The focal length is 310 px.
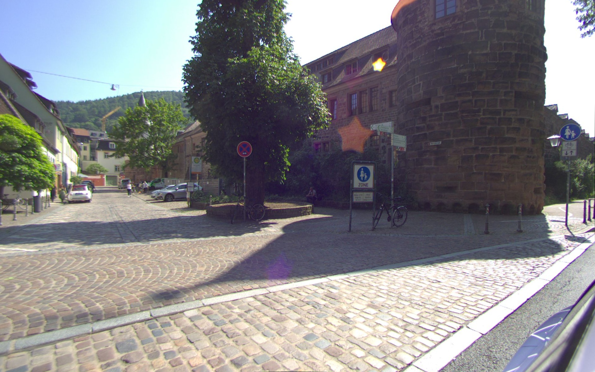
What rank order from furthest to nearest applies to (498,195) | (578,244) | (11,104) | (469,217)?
1. (11,104)
2. (498,195)
3. (469,217)
4. (578,244)

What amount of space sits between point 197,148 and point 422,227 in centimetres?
1068

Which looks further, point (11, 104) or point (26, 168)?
point (11, 104)

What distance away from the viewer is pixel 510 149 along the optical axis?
1449 centimetres

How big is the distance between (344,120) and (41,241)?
2119 centimetres

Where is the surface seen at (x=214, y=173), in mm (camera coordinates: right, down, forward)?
(-3901, -430, 15278)

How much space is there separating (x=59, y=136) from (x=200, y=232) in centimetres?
4020

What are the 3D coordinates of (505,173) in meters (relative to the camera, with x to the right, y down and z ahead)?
(10.04, -0.40, 14.54)

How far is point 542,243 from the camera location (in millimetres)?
8041

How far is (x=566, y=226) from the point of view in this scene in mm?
10977

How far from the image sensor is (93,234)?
8.78 metres

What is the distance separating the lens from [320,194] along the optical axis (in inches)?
751

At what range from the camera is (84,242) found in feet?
23.8

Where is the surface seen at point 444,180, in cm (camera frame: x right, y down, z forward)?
(762, -7, 1549)

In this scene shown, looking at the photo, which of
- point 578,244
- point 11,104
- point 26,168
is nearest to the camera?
point 578,244

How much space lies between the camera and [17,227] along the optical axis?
10.4 m

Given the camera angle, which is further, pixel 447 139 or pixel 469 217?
pixel 447 139

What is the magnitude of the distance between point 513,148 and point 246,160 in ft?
41.2

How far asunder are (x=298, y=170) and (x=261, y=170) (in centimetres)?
790

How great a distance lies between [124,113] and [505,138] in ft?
182

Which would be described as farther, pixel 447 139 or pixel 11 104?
pixel 11 104

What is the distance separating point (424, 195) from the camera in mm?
16235

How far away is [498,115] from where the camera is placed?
14538mm
